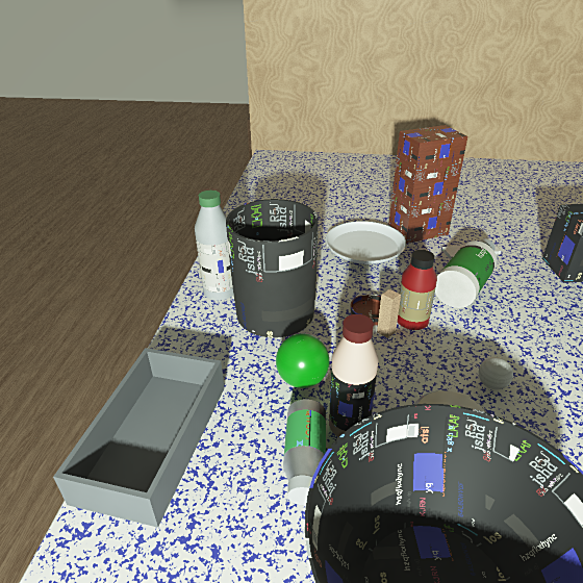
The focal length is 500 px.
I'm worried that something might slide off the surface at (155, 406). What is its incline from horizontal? about 0°
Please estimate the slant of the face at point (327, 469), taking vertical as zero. about 12°
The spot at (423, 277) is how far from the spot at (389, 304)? about 5.7 cm
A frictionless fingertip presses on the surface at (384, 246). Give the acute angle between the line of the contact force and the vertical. about 0°
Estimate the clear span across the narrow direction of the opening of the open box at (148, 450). about 8.9 cm
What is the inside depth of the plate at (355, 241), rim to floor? about 1.3 cm
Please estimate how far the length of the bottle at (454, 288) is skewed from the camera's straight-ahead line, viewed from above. about 35°
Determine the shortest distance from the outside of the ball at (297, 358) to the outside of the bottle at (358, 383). about 3.1 cm
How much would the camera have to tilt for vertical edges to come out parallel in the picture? about 36°
